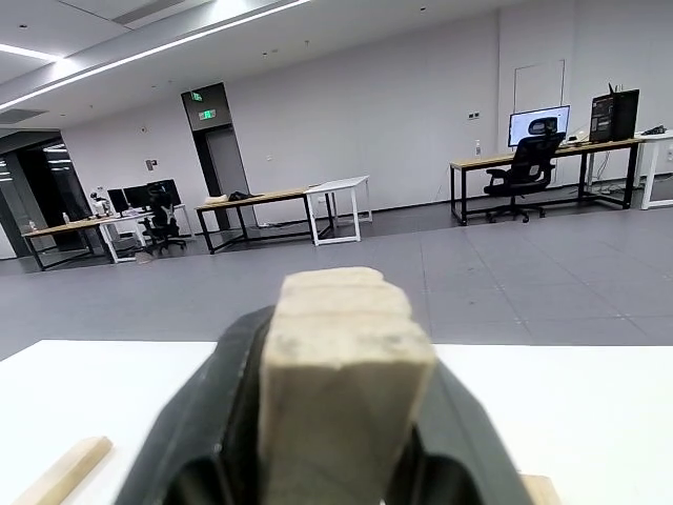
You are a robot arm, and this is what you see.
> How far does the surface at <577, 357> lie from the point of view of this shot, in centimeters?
35.0
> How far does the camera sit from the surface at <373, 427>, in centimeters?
6.0
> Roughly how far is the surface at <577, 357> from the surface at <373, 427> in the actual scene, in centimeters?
39.4
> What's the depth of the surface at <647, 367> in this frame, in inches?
12.5
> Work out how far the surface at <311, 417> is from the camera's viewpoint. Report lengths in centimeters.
6.0
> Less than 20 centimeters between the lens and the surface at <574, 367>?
nope
